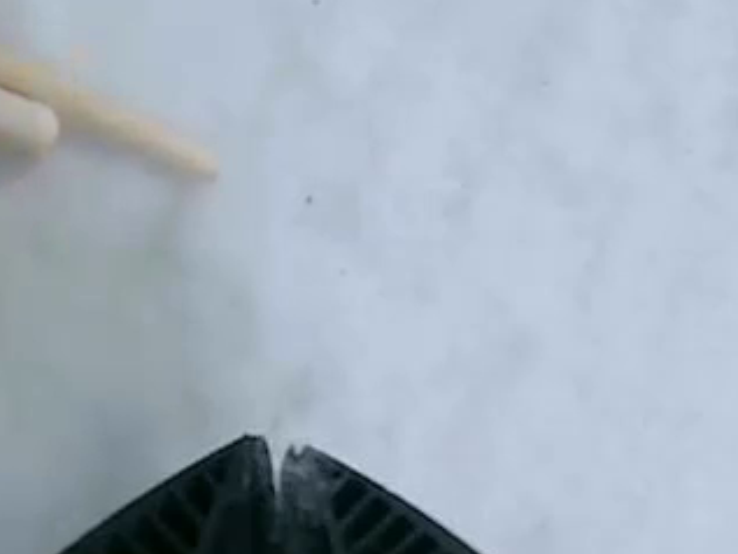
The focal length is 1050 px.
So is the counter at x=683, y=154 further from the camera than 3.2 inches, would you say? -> Yes
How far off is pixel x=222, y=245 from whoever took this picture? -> Roughly 0.151 metres.
